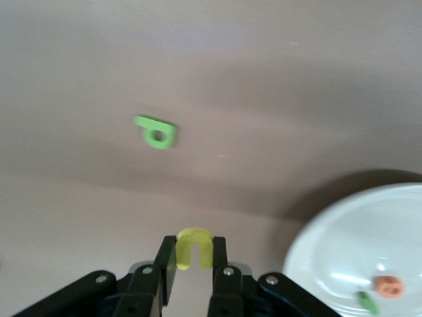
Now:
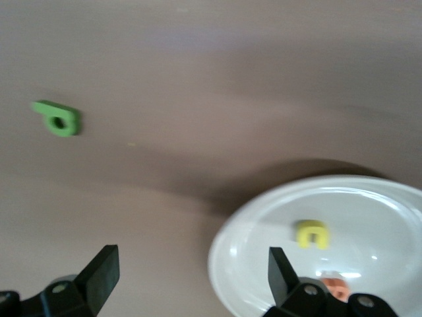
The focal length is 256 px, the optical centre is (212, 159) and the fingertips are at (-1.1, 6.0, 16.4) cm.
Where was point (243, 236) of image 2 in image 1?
[316, 240]
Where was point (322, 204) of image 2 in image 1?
[387, 209]
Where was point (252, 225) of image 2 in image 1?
[325, 229]
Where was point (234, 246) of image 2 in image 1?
[309, 247]
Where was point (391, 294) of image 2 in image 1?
out of view
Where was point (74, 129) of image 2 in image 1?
[171, 141]
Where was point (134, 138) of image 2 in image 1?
[224, 150]
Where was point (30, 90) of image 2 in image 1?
[134, 105]
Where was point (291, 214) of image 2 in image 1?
[357, 220]
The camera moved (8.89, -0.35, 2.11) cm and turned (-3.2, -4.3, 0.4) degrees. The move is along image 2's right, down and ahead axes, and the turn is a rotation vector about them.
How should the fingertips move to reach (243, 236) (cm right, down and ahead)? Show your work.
In image 1: (316, 240)
Lens distortion: small
With the camera's turn undone = (316, 240) rotated by (3.2, 4.3, -0.4) degrees = (338, 226)
Parallax in x = 338 − 243 = 95 px
Pixels from centre = 338 − 212 = 126 px
Depth = (focal length × move right − pixels from centre × move ahead) ÷ parallax = (256 × 8.89 − 126 × 2.11) ÷ 95 = (2275.84 − 265.86) ÷ 95 = 2009.98 ÷ 95 = 21.2 cm
Right of the camera = (x − centre x) × depth ÷ focal length = (243 − 212) × 21.2 ÷ 256 = 2.6 cm
Down from the camera = (y − centre y) × depth ÷ focal length = (236 − 159) × 21.2 ÷ 256 = 6.4 cm
From the fingertips = (right, down, depth) − fingertips = (2.6, 6.4, 21.2) − (-1.1, 6.0, 16.4) = (3.7, 0.4, 4.8) cm
Between the fingers? no
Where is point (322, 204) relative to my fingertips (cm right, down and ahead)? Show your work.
In image 1: (387, 209)
Lens distortion: small
With the camera's turn undone = (387, 209) rotated by (3.2, 4.3, -0.4) degrees = (415, 195)
Parallax in x = 415 − 322 = 93 px
Pixels from centre = 415 − 212 = 203 px
Depth = (focal length × move right − pixels from centre × move ahead) ÷ parallax = (256 × 8.89 − 203 × 2.11) ÷ 93 = (2275.84 − 428.33) ÷ 93 = 1847.51 ÷ 93 = 19.9 cm
Right of the camera = (x − centre x) × depth ÷ focal length = (322 − 212) × 19.9 ÷ 256 = 8.6 cm
Down from the camera = (y − centre y) × depth ÷ focal length = (204 − 159) × 19.9 ÷ 256 = 3.5 cm
From the fingertips = (right, down, depth) − fingertips = (8.6, 3.5, 19.9) − (-1.1, 6.0, 16.4) = (9.7, -2.5, 3.5) cm
Between the fingers? no
